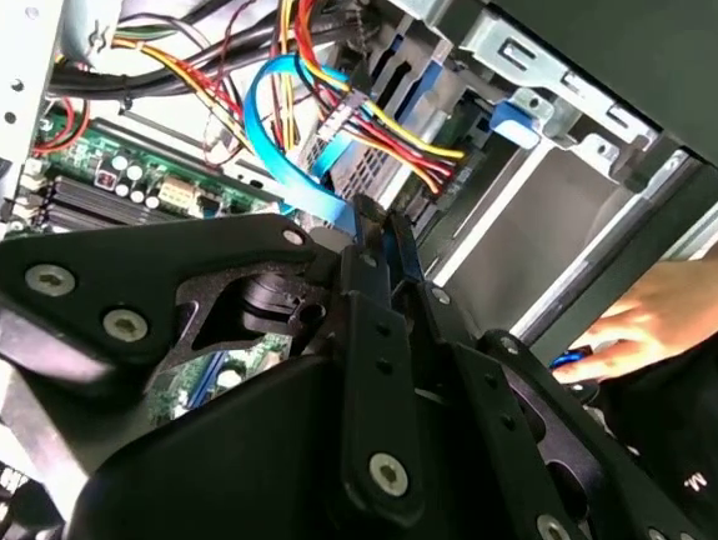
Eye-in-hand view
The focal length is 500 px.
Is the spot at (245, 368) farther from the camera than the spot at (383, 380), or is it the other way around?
The spot at (245, 368)

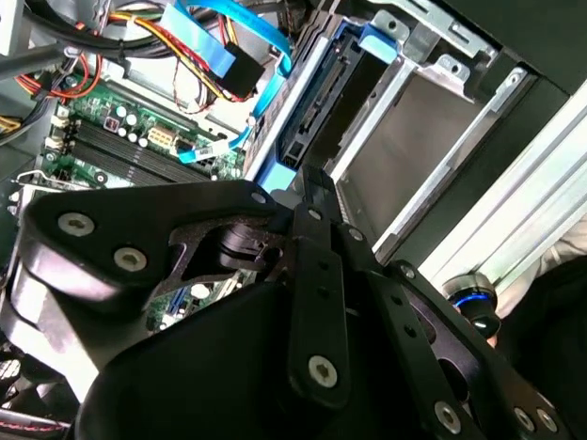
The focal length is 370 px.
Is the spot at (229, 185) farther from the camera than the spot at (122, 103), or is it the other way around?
The spot at (122, 103)

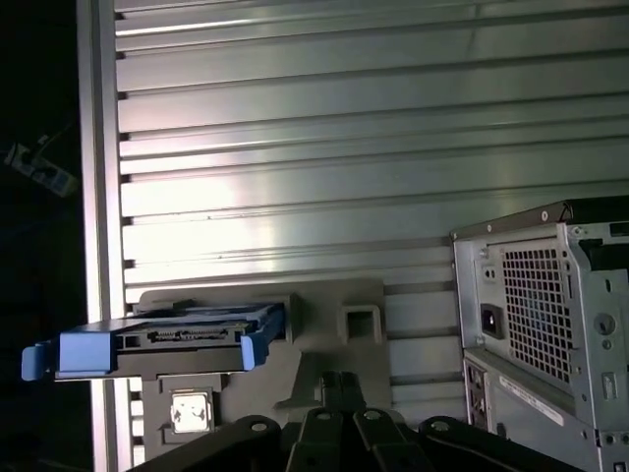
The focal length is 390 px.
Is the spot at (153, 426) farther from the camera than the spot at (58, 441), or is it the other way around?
The spot at (58, 441)

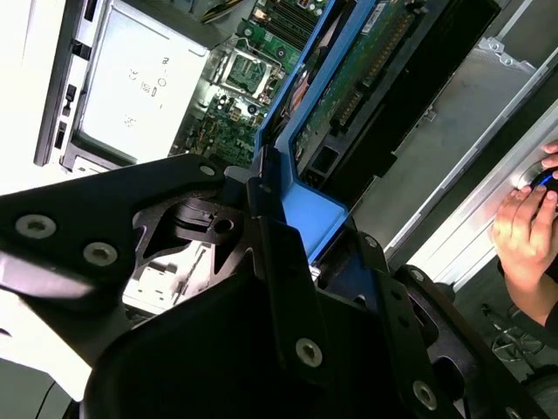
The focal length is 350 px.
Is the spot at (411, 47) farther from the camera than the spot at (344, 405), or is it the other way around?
The spot at (411, 47)

